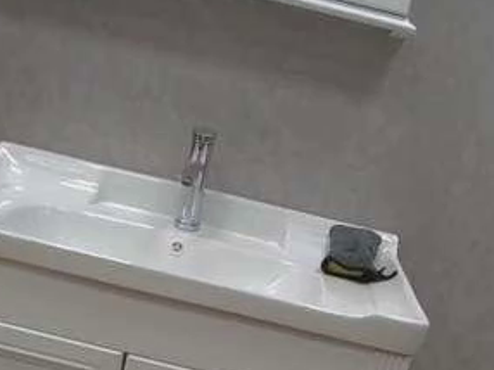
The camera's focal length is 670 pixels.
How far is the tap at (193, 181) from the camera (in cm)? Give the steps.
Actual span ≈ 19.0 cm
Edge pixels: (185, 231), (203, 128)
Apparent span = √((203 − 185)² + (231 − 128)²) = 105 px
Distance = focal length × actual span / apparent span = 670 × 19.0 / 105 = 121.2 cm
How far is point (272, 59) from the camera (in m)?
1.231
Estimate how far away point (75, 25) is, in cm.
122.8
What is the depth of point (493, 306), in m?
1.334
